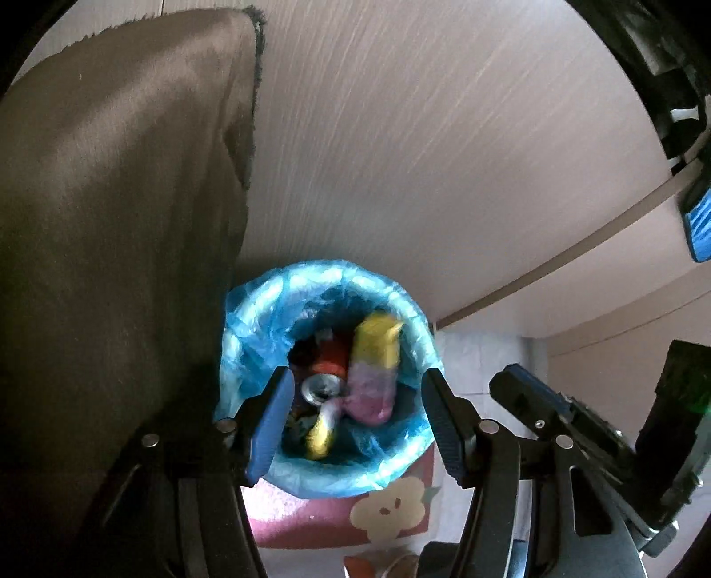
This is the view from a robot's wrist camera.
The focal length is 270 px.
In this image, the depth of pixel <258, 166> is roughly 19.1 cm.
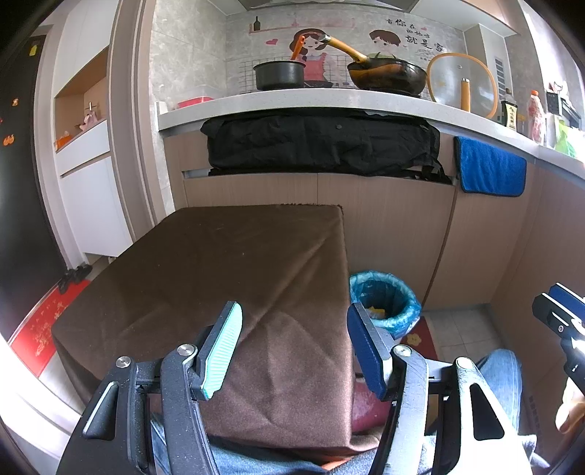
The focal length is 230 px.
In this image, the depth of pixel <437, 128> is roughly 48.4 cm.
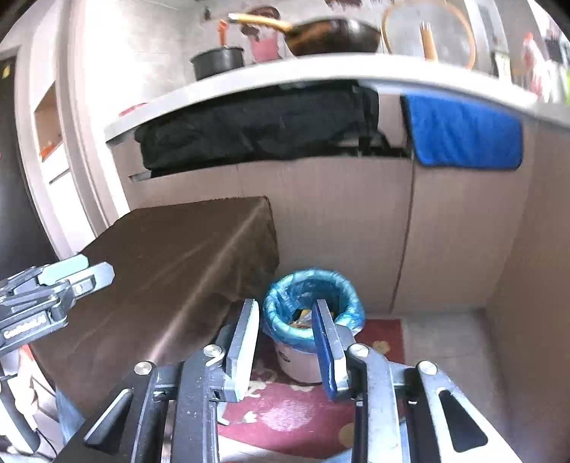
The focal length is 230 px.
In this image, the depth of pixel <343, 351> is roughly 7.5 cm.
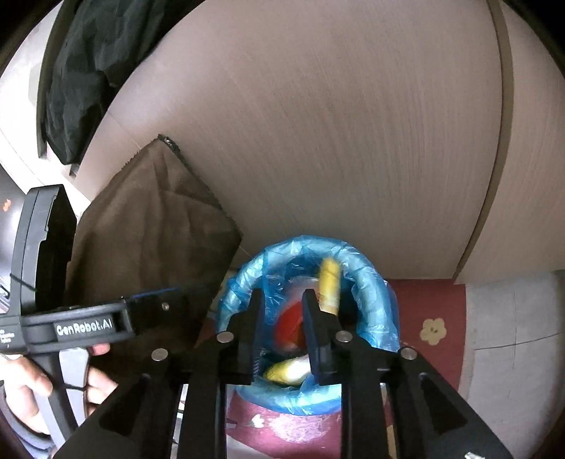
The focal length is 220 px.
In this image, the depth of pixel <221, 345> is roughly 7.5 cm.
